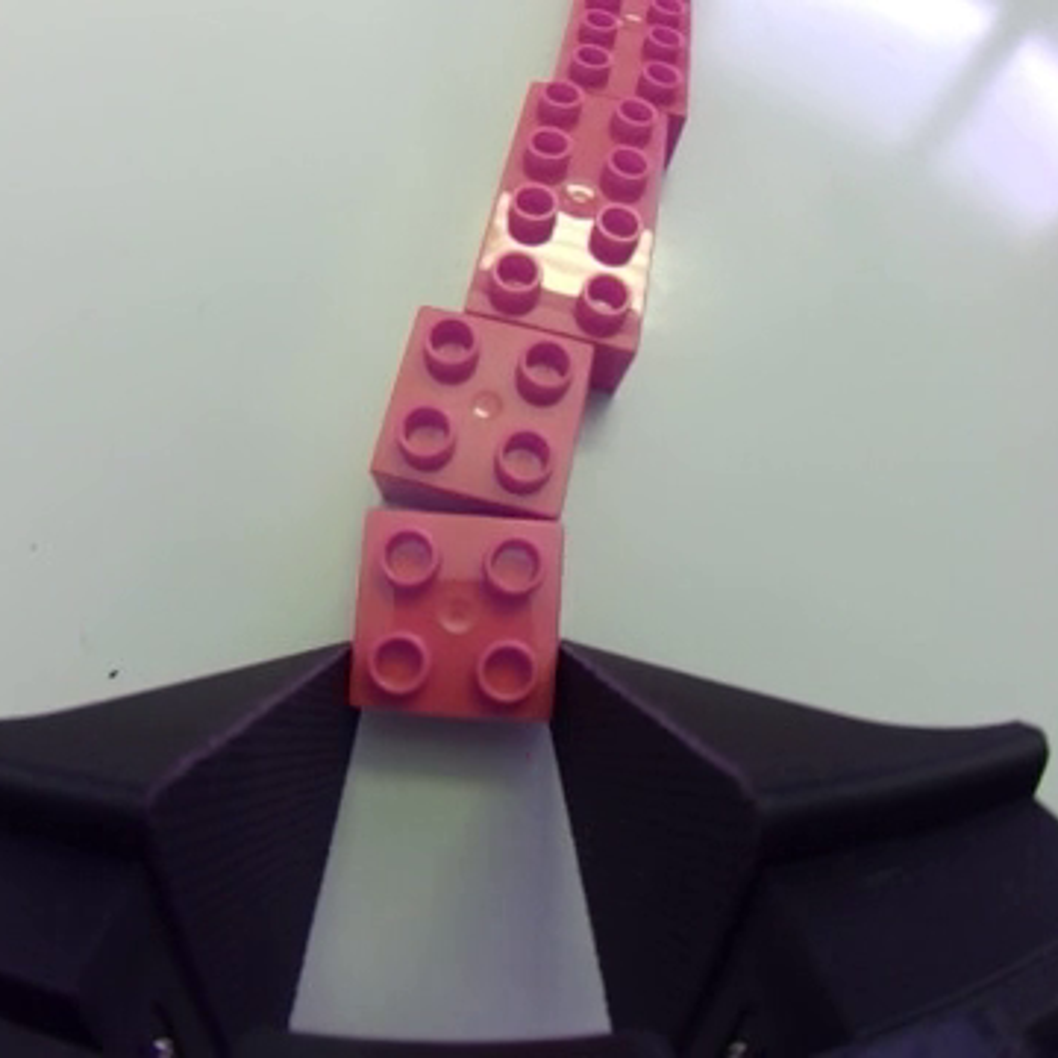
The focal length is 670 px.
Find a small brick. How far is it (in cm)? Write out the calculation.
Position in the image: (462, 574)
Edge pixels: (450, 715), (465, 515)
Apparent span = sqrt((465 - 450)^2 + (715 - 515)^2) = 201 px
Real span ≈ 2.9 cm
Distance = focal length * real span / apparent span = 670 * 2.9 / 201 = 9.7 cm
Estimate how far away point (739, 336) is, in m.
0.131
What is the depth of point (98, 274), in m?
0.138
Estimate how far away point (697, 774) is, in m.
0.050
